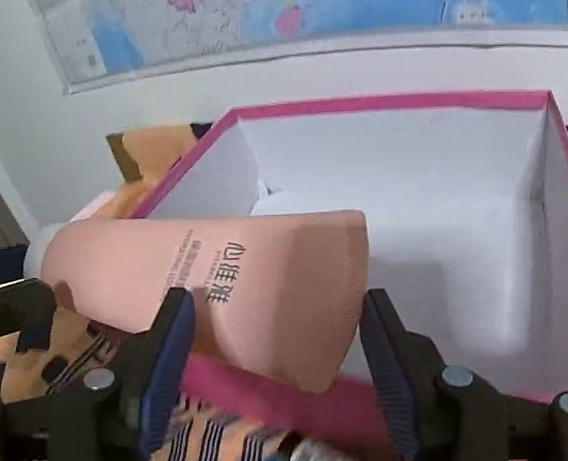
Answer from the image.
The camera sees the surface at (427, 138) at a depth of 0.327m.
The distance from the camera to the surface at (44, 196) is 1.101m.
Along the camera's viewing axis, the surface at (549, 205) is 0.276m out.
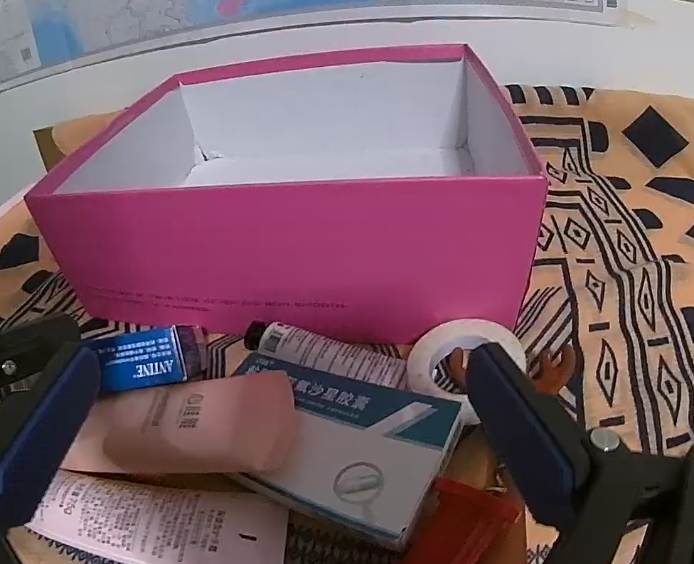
The camera sees the surface at (99, 65) at a depth of 0.479m.
The distance from the camera to the surface at (171, 178) is 0.396m.
Along the camera's viewing axis, the surface at (114, 505) is 0.152m out.
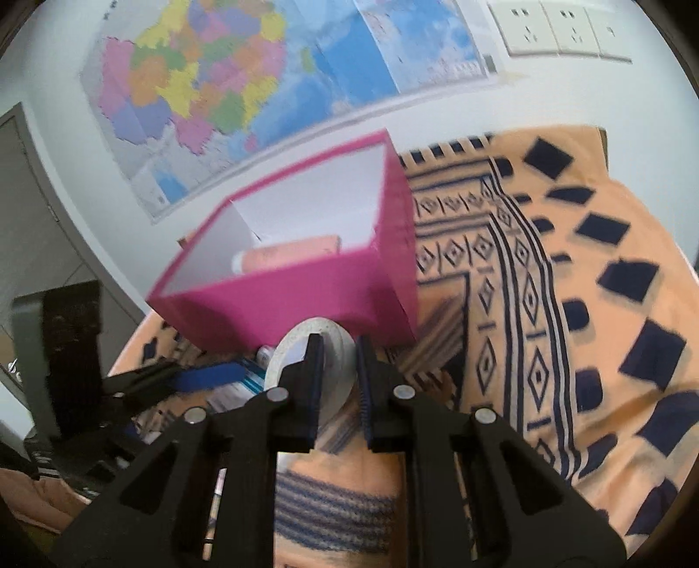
The camera sees the surface at (458, 215) at a depth of 0.307m.
The distance from the camera to the surface at (309, 465) is 0.161m.
Along the camera's viewing axis, the surface at (521, 317) is 0.173m out.
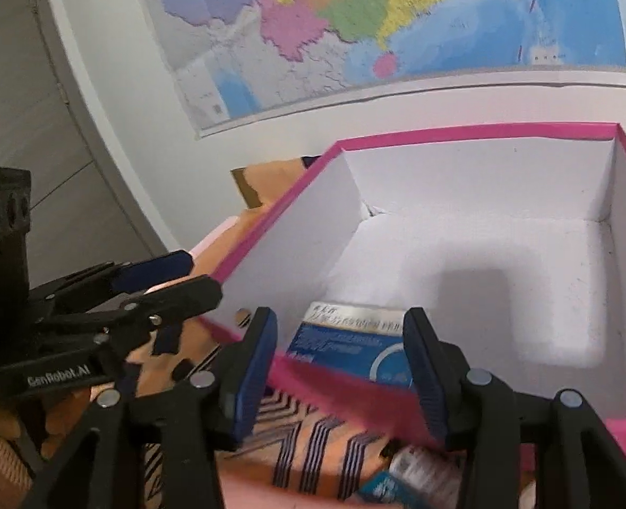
The camera sees the surface at (503, 142) at a depth of 0.242m.
The distance from the camera to the surface at (346, 256) is 0.361m.
Along the camera's viewing axis, the surface at (482, 158) is 0.264m out.
